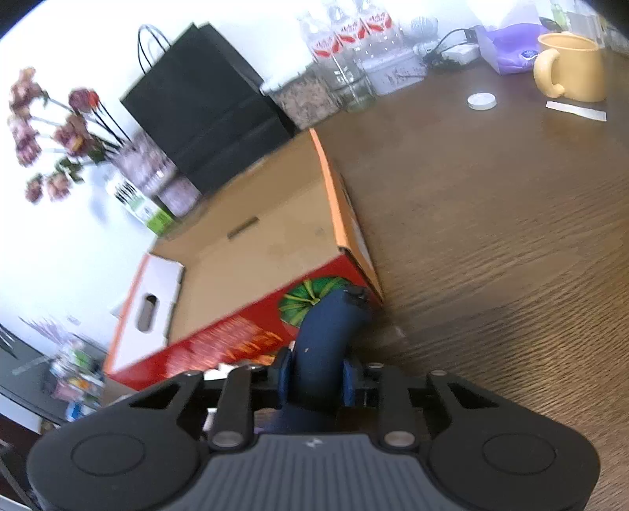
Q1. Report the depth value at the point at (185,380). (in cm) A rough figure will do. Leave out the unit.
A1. 8

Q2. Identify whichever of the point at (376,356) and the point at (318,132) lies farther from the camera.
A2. point at (318,132)

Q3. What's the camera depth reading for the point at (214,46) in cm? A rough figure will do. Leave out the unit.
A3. 37

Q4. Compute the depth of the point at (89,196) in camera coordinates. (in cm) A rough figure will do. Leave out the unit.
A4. 71

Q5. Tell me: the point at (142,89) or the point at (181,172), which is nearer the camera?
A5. point at (142,89)

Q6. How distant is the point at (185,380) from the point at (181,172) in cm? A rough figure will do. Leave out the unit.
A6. 67

